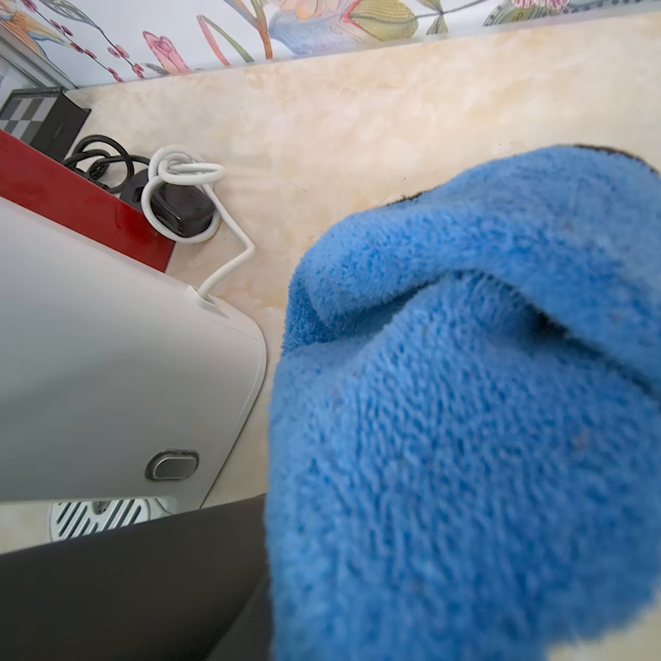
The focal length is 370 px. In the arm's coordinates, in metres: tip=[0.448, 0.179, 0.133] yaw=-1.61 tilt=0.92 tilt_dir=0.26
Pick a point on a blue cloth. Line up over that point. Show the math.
Blue cloth: pixel (443, 556)
Going straight down, the gripper lands at: (457, 504)
Gap right in the picture ≈ 0.027 m (as if seen from straight overhead; perspective puts the point's pixel left of the landing spot)
Gap up in the picture ≈ 0.002 m
Picture right, in the arm's axes = (cos(yaw), sin(yaw)) = (cos(-1.61), sin(-1.61)) = (-0.039, -0.999)
Picture up, in the arm's axes = (-sin(yaw), cos(yaw)) = (0.999, -0.039)
Move = gap right × picture right + gap up × picture up = 0.027 × (-0.039, -0.999) + 0.002 × (0.999, -0.039) = (0.001, -0.027) m
New position = tip + move = (0.448, 0.179) + (0.001, -0.027) = (0.449, 0.152) m
Length of the move = √(0.001² + (-0.027)²) = 0.027 m
Lined up before moving (within 0.02 m)? 0.027 ≥ 0.02, so no
